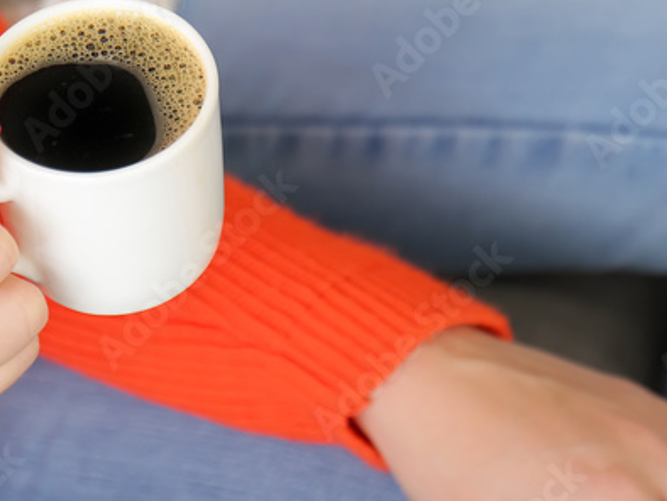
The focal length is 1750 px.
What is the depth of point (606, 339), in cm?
62.6
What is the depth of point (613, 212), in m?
0.61
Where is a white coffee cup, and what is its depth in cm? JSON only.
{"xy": [109, 207], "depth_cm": 43.0}
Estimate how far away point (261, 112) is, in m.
0.63
